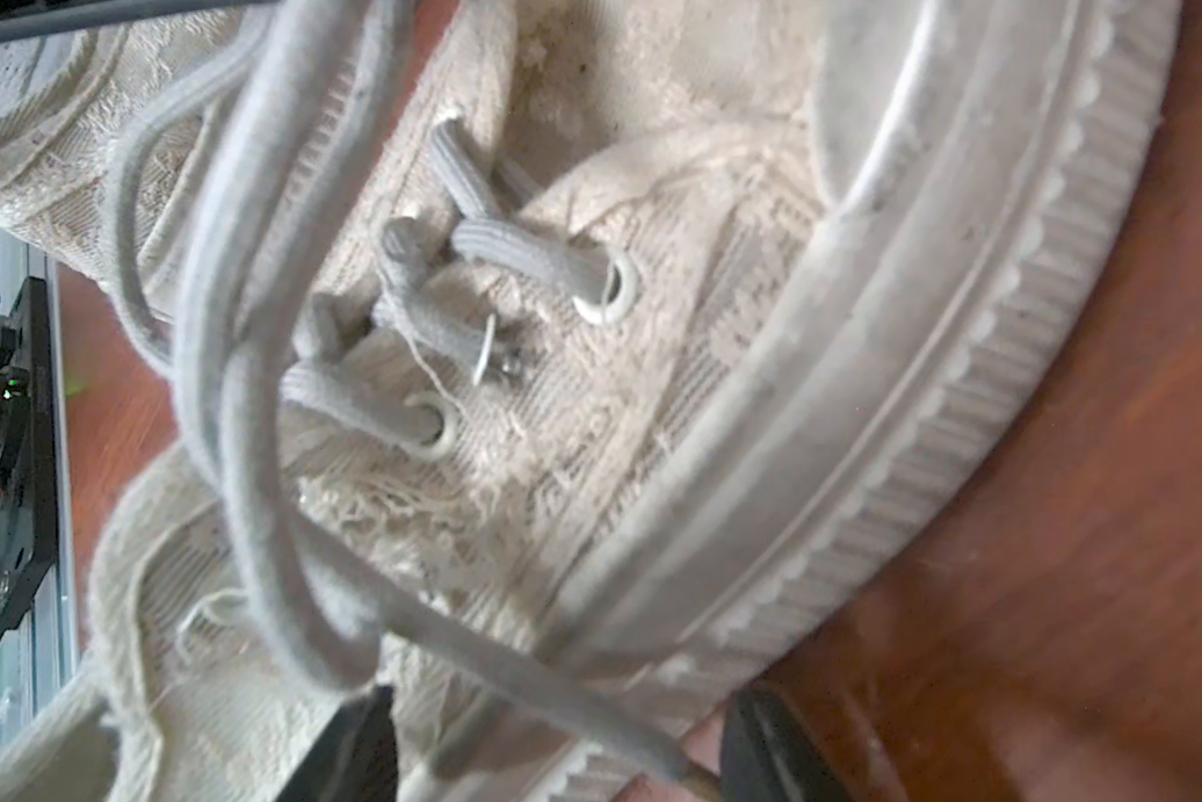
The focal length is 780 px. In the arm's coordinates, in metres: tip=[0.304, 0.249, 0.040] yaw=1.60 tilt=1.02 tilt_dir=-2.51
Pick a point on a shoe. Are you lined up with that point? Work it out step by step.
Shoe: pixel (706, 261)
Going straight down, the gripper lands at: (583, 737)
Offset right in the picture ≈ 0.030 m
Offset up in the picture ≈ 0.047 m
Picture right, in the arm's axes = (cos(yaw), sin(yaw)) = (cos(1.60), sin(1.60)) = (-0.029, 1.000)
Picture up, in the arm's axes = (-sin(yaw), cos(yaw)) = (-1.000, -0.029)
Move = offset right × picture right + offset up × picture up = 0.030 × (-0.029, 1.000) + 0.047 × (-1.000, -0.029) = (-0.048, 0.029) m
Target = tip + move = (0.304, 0.249) + (-0.048, 0.029) = (0.256, 0.278) m
Distance to move = √((-0.048)² + 0.029²) = 0.056 m
Lined up (within 0.02 m)? 0.056 ≥ 0.02, so no
